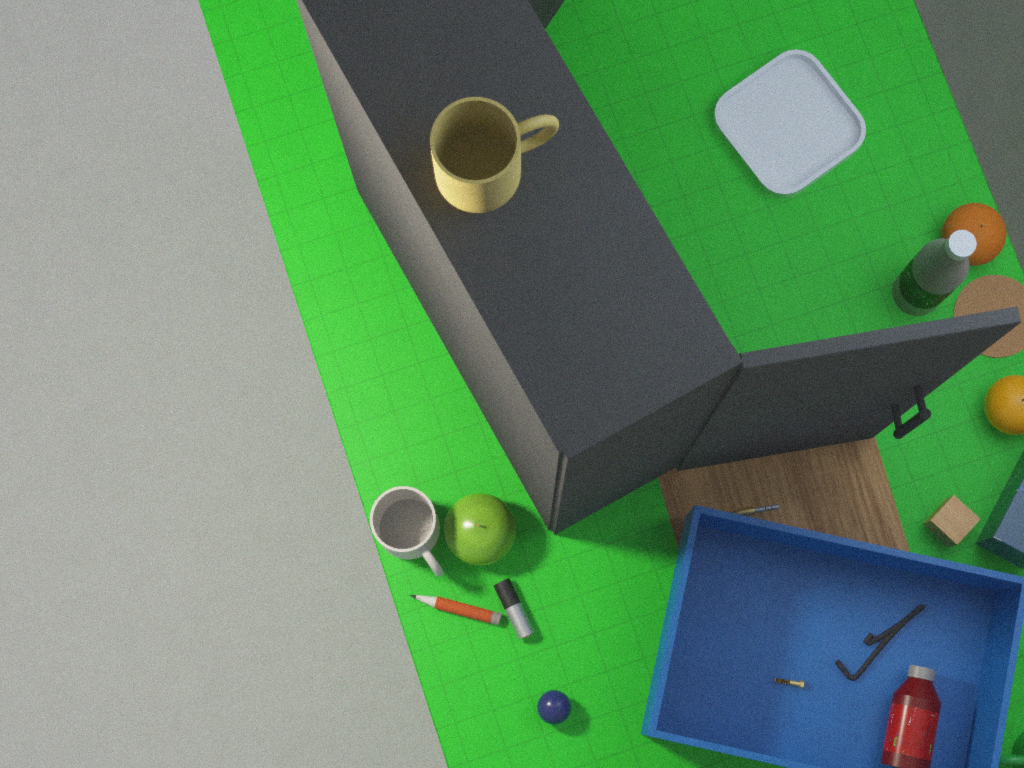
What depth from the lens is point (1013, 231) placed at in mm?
2635

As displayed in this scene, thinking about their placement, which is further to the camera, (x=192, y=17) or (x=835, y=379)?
(x=192, y=17)

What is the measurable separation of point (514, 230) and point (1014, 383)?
0.83 meters

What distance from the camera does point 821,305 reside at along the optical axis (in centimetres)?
217.0

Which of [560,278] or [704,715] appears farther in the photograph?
[704,715]

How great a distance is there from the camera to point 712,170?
220.1 centimetres

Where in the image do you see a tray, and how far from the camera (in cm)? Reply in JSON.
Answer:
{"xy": [789, 124], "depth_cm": 220.8}

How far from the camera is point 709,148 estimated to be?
2206 millimetres

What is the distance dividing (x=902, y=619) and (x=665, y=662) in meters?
0.31

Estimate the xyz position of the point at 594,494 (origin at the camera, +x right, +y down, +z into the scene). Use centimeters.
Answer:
(8.8, 11.7, 190.3)

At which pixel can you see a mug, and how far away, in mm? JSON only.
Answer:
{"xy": [406, 525], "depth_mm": 2122}

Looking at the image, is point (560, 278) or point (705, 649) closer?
point (560, 278)

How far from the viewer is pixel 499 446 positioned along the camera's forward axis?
214.2 centimetres

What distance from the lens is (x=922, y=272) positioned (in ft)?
6.65

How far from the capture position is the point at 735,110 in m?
2.21

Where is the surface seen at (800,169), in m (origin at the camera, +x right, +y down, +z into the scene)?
(0.354, -0.263, 2.198)

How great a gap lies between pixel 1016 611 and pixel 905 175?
1.822ft

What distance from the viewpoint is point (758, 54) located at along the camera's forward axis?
7.308 feet

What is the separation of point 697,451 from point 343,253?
51.6 centimetres
